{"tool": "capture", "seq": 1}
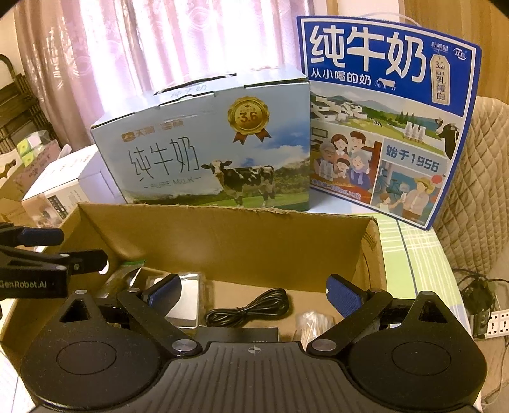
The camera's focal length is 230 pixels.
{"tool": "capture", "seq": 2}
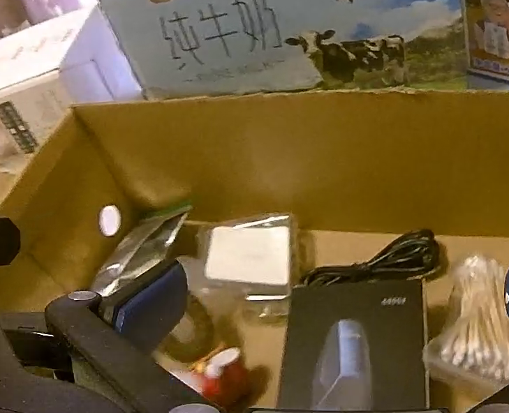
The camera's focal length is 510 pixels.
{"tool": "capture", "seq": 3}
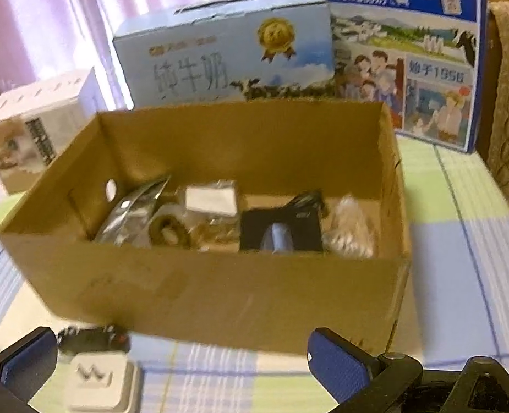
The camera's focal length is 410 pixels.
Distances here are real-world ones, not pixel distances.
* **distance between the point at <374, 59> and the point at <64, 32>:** 126.4 centimeters
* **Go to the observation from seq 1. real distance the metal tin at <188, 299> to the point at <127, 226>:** 10.7 centimeters
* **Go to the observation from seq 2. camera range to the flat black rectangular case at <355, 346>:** 26.7 centimeters
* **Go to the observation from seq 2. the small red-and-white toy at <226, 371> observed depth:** 29.6 centimeters
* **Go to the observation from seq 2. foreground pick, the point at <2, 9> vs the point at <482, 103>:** the point at <482, 103>
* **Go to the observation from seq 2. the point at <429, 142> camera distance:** 28.3 centimeters
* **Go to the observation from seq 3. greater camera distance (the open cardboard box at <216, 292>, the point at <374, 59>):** the point at <374, 59>
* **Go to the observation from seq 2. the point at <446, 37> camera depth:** 36.2 centimeters
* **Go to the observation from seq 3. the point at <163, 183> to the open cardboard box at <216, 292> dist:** 22.0 centimeters
